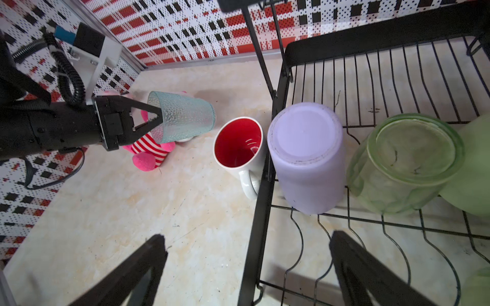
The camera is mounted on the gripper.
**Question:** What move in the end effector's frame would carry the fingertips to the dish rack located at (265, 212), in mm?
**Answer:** 24 millimeters to the right, 84 millimeters down, 109 millimeters forward

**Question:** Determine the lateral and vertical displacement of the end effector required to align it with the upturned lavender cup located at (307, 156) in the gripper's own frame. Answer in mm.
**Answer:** 47 millimeters to the right, 23 millimeters up

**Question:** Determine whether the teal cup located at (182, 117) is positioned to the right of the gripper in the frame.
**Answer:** no

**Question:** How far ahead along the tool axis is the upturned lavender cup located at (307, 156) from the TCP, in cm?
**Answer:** about 5.7 centimeters

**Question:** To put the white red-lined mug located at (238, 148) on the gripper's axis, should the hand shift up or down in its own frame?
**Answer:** down

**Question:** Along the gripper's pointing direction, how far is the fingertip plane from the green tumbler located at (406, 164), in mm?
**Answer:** about 65 millimeters

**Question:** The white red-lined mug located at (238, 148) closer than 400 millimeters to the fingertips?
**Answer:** yes

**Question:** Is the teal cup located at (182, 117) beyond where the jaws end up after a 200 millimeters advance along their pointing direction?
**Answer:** yes

